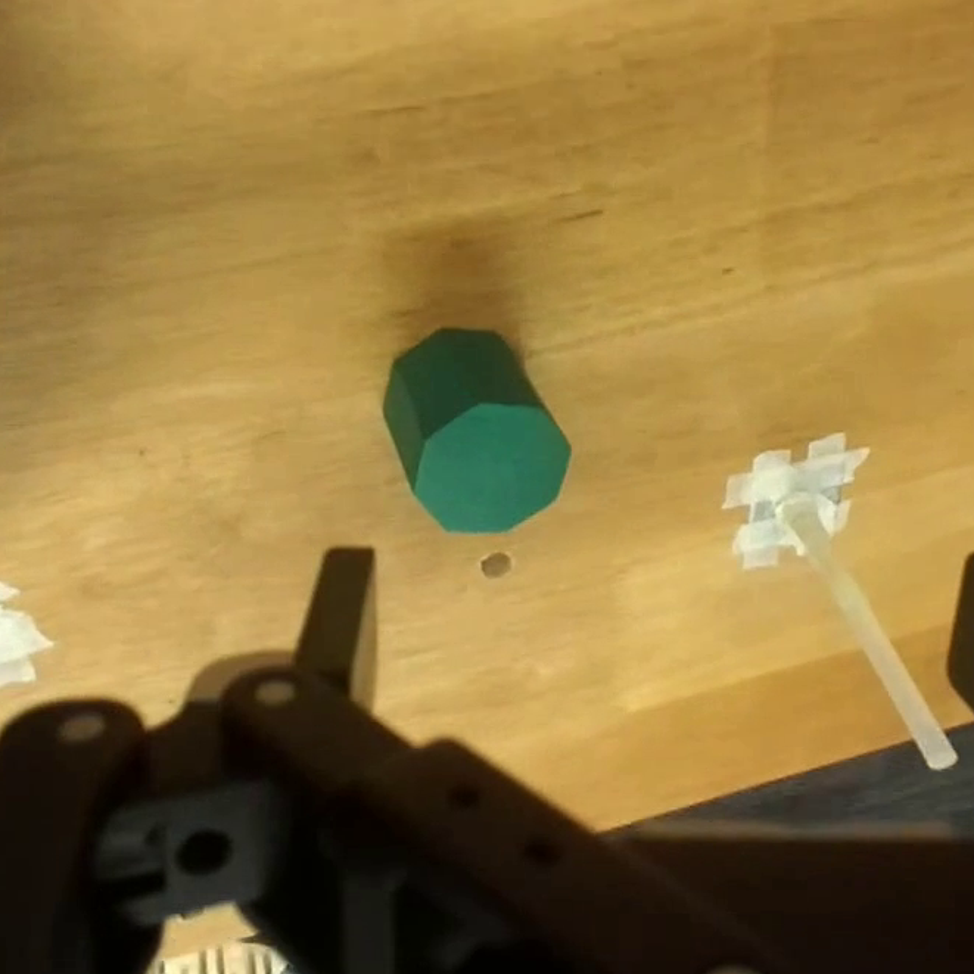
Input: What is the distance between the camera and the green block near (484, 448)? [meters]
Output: Approx. 0.253 m
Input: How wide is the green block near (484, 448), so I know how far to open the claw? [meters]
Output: Approx. 0.036 m
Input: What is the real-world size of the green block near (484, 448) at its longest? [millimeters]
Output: Approx. 51 mm
